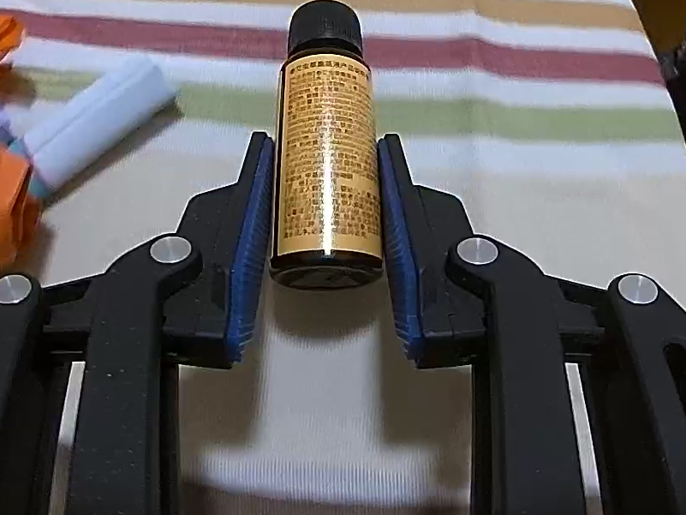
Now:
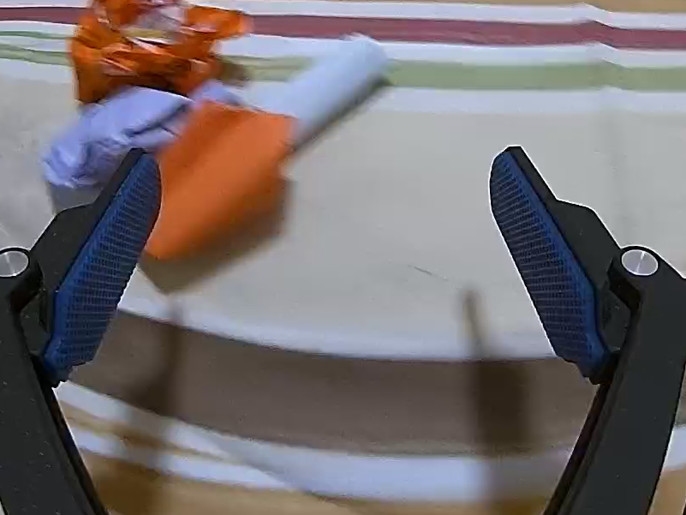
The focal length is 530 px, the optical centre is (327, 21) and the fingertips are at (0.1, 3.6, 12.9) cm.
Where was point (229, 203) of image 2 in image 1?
out of view
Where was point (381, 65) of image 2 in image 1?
[165, 90]
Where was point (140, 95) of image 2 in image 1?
out of view
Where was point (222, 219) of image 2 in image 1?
out of view
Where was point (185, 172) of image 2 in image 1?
out of view
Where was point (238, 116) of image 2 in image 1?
out of view
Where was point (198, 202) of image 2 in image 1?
out of view
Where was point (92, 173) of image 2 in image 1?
out of view
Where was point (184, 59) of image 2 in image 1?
out of view
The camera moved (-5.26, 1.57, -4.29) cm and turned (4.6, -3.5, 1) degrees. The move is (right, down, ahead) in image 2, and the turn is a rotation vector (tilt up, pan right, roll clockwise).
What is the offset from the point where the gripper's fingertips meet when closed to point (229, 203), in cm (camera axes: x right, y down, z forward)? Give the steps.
Same point in image 1: out of view, so can't triangulate
Depth by eye ≈ 13.9 cm
Right of the camera ≈ -2.7 cm
Down from the camera ≈ 5.1 cm
From the fingertips = (right, down, depth) − fingertips = (-2.7, 5.1, 13.9) − (0.1, 3.6, 12.9) = (-2.8, 1.5, 1.0) cm
Would closing now pinch that exact spot? maybe
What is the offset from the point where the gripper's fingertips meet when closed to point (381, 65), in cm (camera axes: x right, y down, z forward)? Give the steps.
Same point in image 1: (165, 90)
Lens distortion: small
Without the rotation = (165, 90) rotated by (-4.6, 3.5, -1) degrees = (199, 135)
Shift in x = 199 − 381 = -182 px
Pixels from centre = 199 − 327 = -128 px
Depth = (focal length × move right − pixels from centre × move ahead) / shift = (530 × (-5.26) − (-128) × (-4.29)) / (-182) = (-2787.8 − 549.12) / (-182) = -3336.92 / (-182) = 18.3 cm
Right of the camera = (x − centre x) × depth / focal length = (381 − 327) × 18.3 / 530 = 1.9 cm
Down from the camera = (y − centre y) × depth / focal length = (65 − 21) × 18.3 / 530 = 1.5 cm
From the fingertips = (right, down, depth) − fingertips = (1.9, 1.5, 18.3) − (0.1, 3.6, 12.9) = (1.8, -2.1, 5.4) cm
Would closing now pinch that exact spot? no
